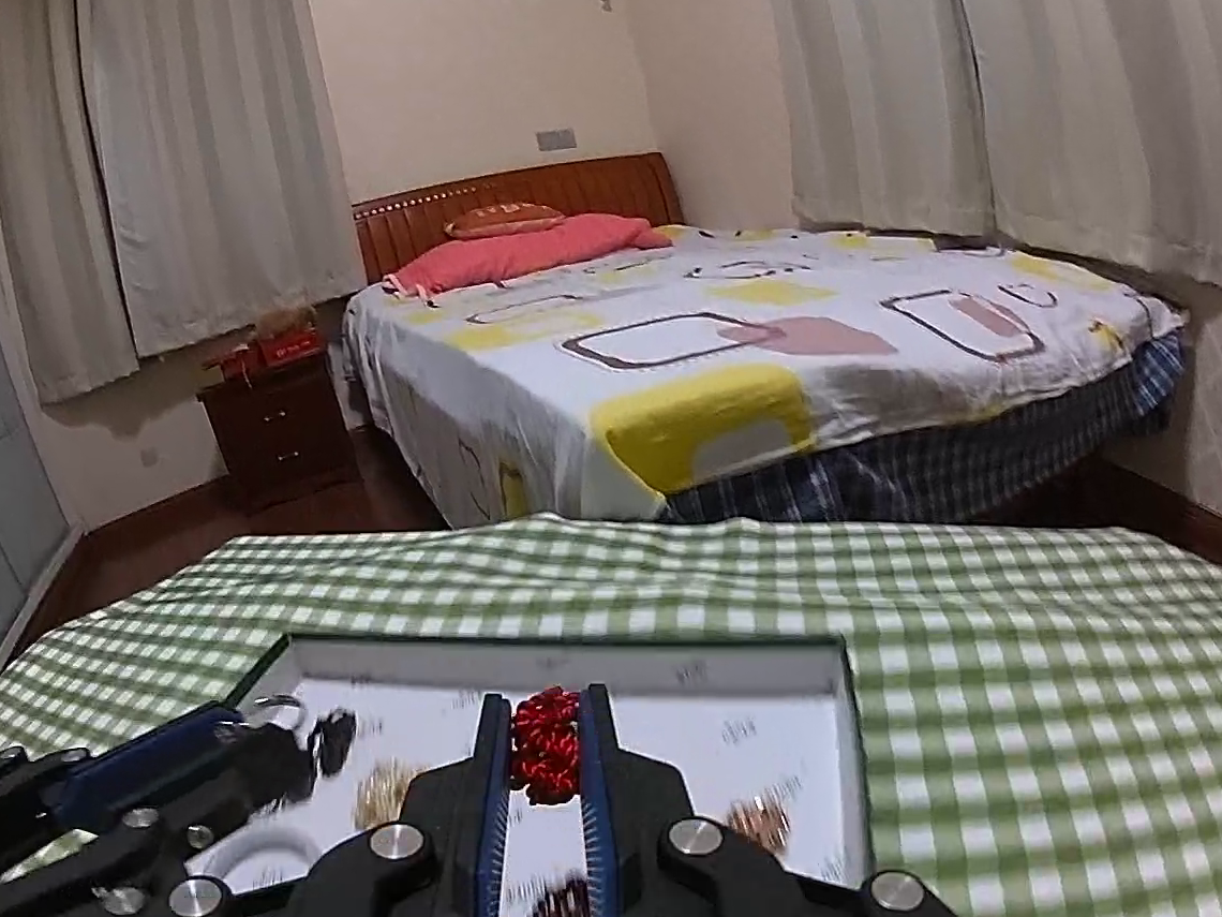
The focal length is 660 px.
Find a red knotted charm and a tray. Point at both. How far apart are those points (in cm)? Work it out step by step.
Red knotted charm: at (547, 724), depth ≈ 12.2 cm
Tray: at (755, 719), depth ≈ 30.5 cm
Gap across the image ≈ 11.6 cm
Depth gap = 30.5 - 12.2 = 18.3 cm
Distance = √(gap across the image² + depth gap²) = √(11.6² + 18.3²) = 21.7 cm
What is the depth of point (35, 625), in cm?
160.8
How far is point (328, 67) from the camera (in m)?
1.937
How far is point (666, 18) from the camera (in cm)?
203.5
